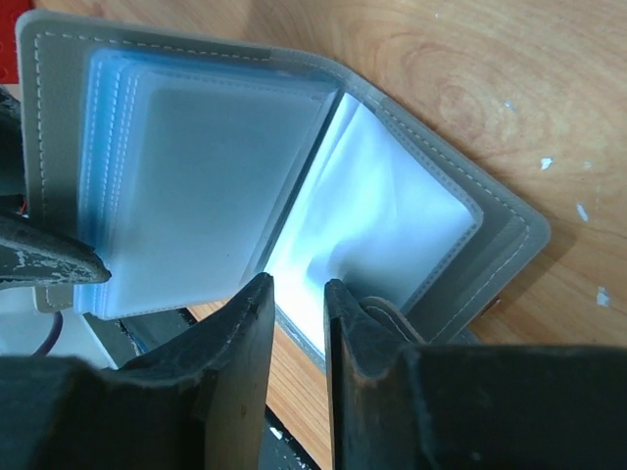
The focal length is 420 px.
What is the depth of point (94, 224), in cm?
11.7
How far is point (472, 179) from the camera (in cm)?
10.9
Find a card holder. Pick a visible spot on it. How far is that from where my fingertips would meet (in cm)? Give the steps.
Where the fingertips would meet: at (298, 283), depth ≈ 14.9 cm
Card holder: at (363, 206), depth ≈ 13.3 cm
Forward = object depth - fingertip depth = 13.3 - 14.9 = -1.6 cm
Right of the fingertips ≈ 2.1 cm
Down from the fingertips ≈ -2.6 cm
Distance = sqrt(forward^2 + right^2 + down^2) = sqrt((-1.6)^2 + 2.1^2 + (-2.6)^2) = 3.7 cm
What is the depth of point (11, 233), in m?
0.103
